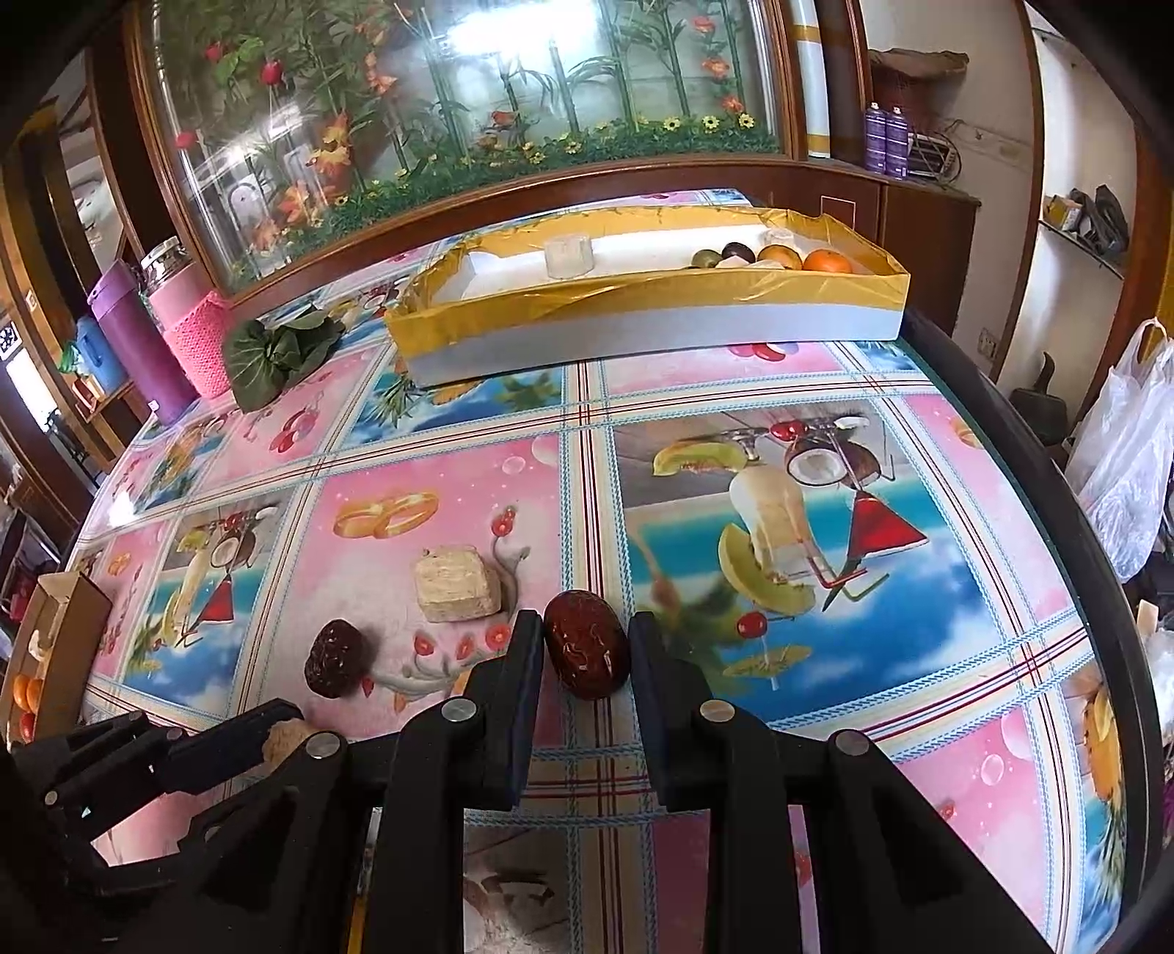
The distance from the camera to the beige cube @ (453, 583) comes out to 0.127 meters.
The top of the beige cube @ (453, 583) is 0.023 meters above the tabletop.
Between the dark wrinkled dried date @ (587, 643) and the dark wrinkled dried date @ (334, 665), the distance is 0.080 meters.
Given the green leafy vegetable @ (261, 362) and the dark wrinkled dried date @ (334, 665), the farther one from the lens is the green leafy vegetable.
